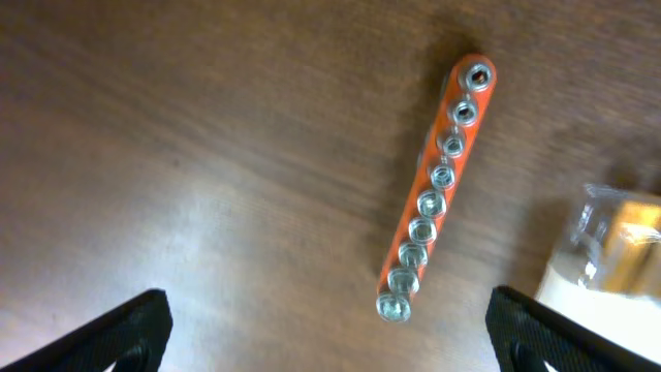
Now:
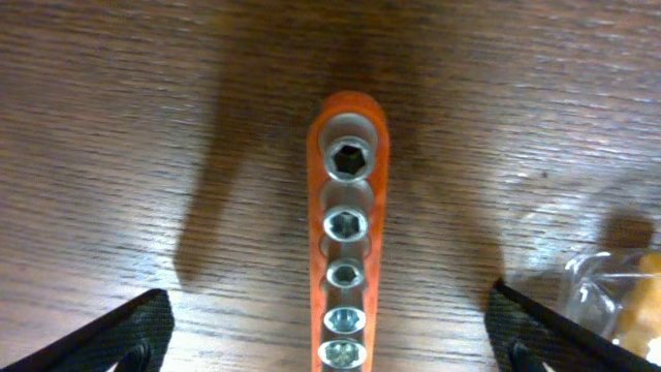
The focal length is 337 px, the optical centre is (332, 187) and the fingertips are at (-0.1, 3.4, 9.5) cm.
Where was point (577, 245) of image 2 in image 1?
[586, 181]
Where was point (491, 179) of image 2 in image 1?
[541, 126]
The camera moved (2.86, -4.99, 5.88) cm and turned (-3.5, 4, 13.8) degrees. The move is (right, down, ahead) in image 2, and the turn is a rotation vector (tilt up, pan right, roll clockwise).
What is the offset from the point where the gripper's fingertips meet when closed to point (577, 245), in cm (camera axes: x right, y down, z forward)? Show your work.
Match in image 1: (586, 181)
Lens distortion: small
Without the rotation = (586, 181) rotated by (3.5, -4, -13.8) degrees = (542, 106)
Parallax in y = 106 - 245 = -139 px
Pixels from centre = 106 - 187 = -81 px
Depth = (focal length * move down - pixels from centre * move ahead) / parallax = (337 * (-4.99) - (-81) * 5.88) / (-139) = (-1681.63 - (-476.28)) / (-139) = -1205.35 / (-139) = 8.7 cm
Right of the camera = (x - centre x) * depth / focal length = (577 - 332) * 8.7 / 337 = 6.3 cm
Down from the camera = (y - centre y) * depth / focal length = (245 - 187) * 8.7 / 337 = 1.5 cm
From the fingertips = (right, down, depth) - fingertips = (6.3, 1.5, 8.7) - (-0.1, 3.4, 9.5) = (6.4, -1.9, -0.8) cm
If I closed now, would that point be between the fingertips? no
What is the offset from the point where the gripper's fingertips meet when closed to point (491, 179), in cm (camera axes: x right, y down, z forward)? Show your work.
Match in image 1: (541, 126)
Lens distortion: small
Without the rotation = (541, 126) rotated by (3.5, -4, -13.8) degrees = (491, 63)
Parallax in y = 63 - 179 = -116 px
Pixels from centre = 63 - 187 = -124 px
Depth = (focal length * move down - pixels from centre * move ahead) / parallax = (337 * (-4.99) - (-124) * 5.88) / (-116) = (-1681.63 - (-729.12)) / (-116) = -952.51 / (-116) = 8.2 cm
Right of the camera = (x - centre x) * depth / focal length = (491 - 332) * 8.2 / 337 = 3.9 cm
Down from the camera = (y - centre y) * depth / focal length = (179 - 187) * 8.2 / 337 = -0.2 cm
From the fingertips = (right, down, depth) - fingertips = (3.9, -0.2, 8.2) - (-0.1, 3.4, 9.5) = (4.0, -3.6, -1.3) cm
If I closed now, would that point be between the fingertips? no
